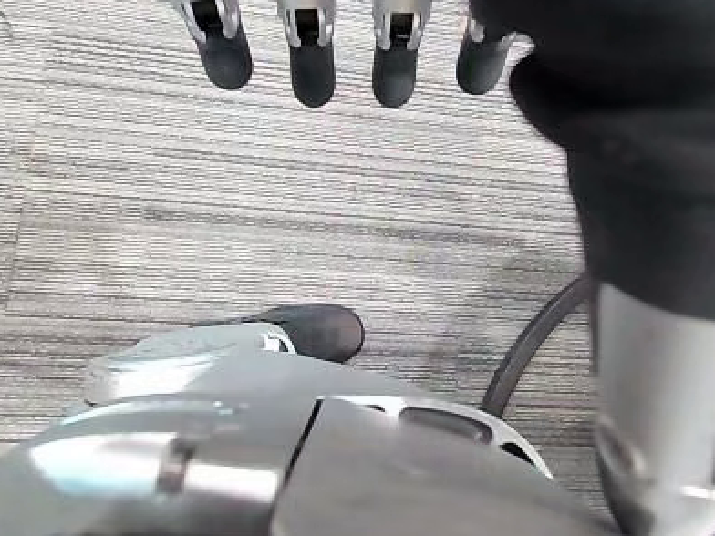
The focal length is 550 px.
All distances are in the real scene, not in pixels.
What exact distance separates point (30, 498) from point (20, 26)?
639 millimetres

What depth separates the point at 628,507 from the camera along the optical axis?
86mm

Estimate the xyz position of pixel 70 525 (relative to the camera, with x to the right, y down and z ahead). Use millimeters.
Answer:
(-51, 45, 102)

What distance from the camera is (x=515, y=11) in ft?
0.193

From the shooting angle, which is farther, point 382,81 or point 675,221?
point 382,81

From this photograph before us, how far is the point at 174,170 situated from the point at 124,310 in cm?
15.6

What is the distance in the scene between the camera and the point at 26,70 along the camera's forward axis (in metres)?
0.584

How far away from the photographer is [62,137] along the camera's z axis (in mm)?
585

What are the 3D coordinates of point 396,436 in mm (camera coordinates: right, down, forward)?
(8, 32, 109)

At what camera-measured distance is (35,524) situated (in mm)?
105

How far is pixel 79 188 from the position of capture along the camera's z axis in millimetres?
584

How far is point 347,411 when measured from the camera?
0.395ft

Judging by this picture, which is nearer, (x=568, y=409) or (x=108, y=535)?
(x=108, y=535)

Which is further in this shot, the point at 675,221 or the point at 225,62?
the point at 225,62

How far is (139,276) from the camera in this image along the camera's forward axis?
58.4 cm

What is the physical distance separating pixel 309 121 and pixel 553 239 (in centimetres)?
31.1

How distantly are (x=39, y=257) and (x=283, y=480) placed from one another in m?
0.575

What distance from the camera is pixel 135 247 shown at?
58.6cm

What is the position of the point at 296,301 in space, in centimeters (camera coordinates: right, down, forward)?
(-6.6, 3.5, 59.5)

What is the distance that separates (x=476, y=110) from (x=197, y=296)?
0.378m

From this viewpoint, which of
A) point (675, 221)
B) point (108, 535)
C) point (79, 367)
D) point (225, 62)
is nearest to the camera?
point (675, 221)

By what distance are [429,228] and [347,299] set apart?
12.1 centimetres

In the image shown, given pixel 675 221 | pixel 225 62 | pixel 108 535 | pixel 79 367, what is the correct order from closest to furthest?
pixel 675 221, pixel 108 535, pixel 225 62, pixel 79 367
